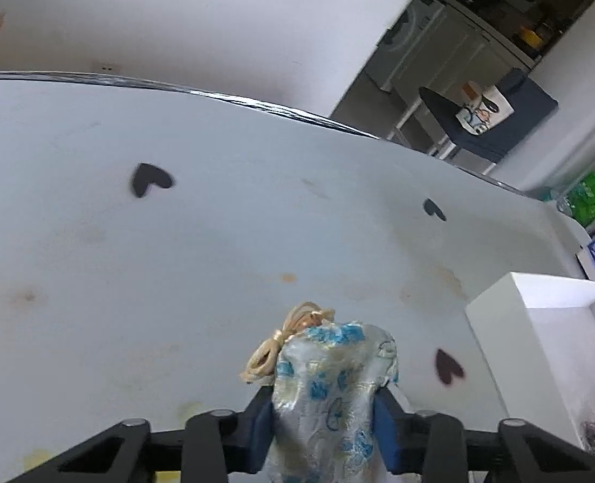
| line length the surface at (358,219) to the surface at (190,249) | 5.5 inches. |
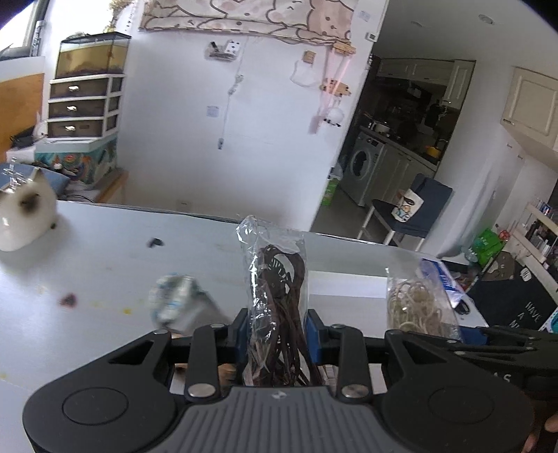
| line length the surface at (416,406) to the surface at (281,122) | 51.9 inches. |
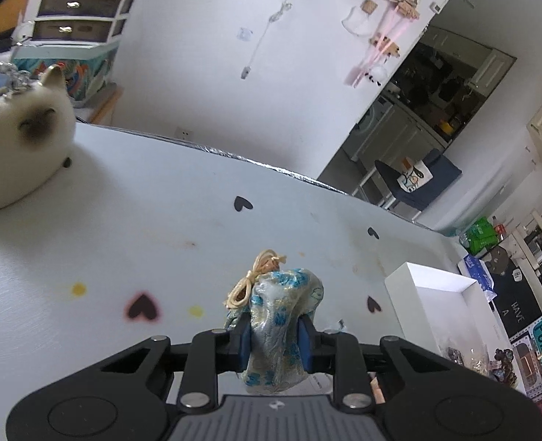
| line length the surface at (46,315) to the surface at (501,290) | 81.9 inches. |
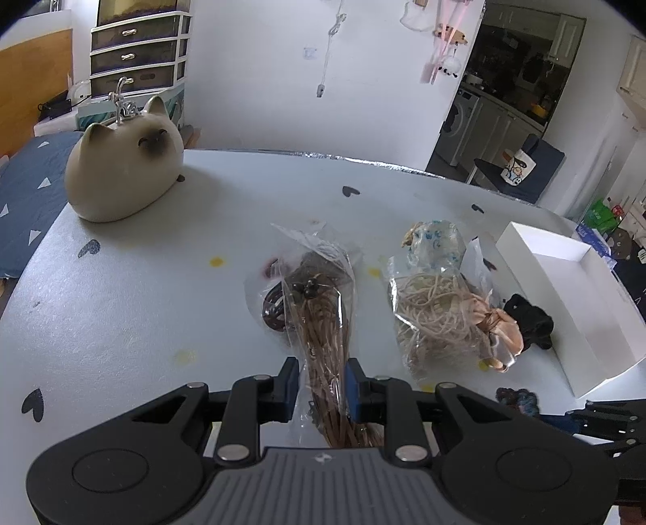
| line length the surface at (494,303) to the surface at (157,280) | 14.1 inches. |
